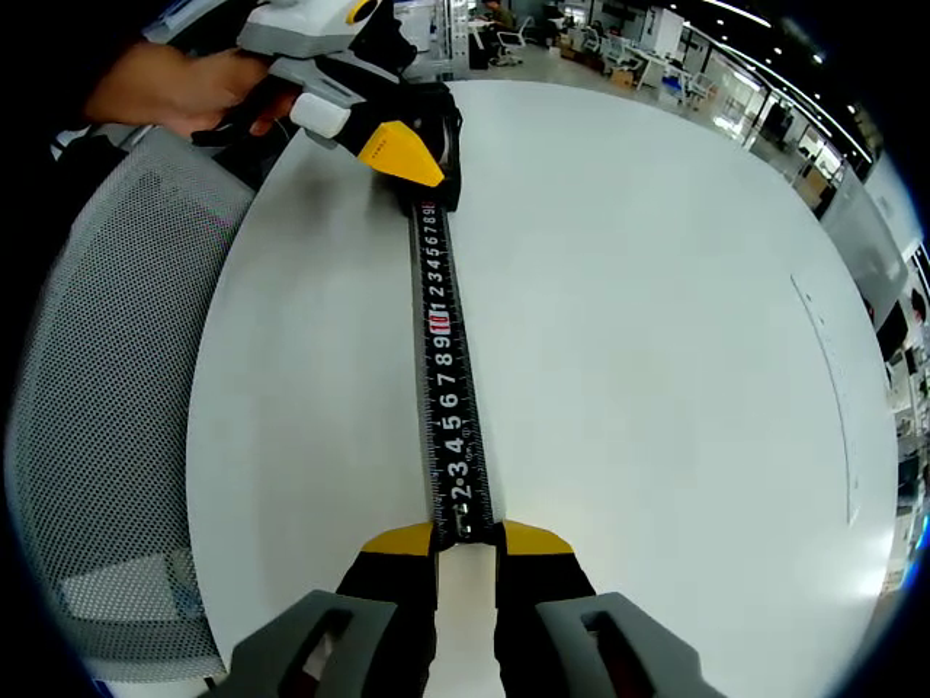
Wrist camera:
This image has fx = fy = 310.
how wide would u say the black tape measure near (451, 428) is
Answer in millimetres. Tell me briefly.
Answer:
About 22 millimeters, judging by the image.
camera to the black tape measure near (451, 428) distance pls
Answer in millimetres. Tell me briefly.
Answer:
Its depth is about 123 millimeters.
